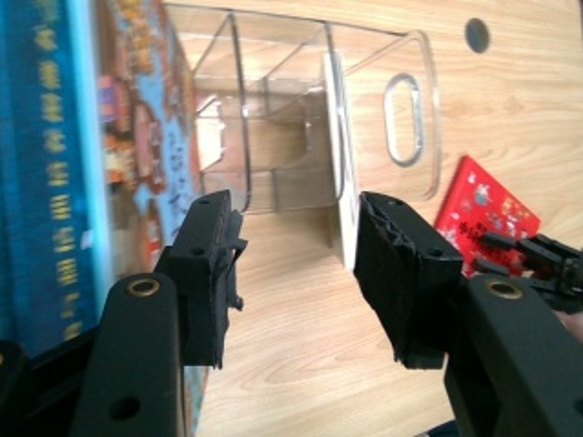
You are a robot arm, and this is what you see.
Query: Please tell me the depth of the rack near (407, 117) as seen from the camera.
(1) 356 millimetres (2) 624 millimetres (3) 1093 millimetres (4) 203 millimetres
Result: 1
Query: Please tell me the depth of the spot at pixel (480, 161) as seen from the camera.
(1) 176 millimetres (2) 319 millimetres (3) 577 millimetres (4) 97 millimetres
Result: 3
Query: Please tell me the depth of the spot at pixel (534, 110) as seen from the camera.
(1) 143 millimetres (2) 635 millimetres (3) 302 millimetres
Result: 2
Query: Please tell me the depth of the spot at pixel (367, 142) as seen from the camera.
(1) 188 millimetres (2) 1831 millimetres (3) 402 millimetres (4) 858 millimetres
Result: 3
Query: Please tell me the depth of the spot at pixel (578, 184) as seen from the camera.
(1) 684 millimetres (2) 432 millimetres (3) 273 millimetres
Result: 1
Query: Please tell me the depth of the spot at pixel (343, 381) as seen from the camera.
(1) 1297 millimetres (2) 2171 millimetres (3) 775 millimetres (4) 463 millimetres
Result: 4
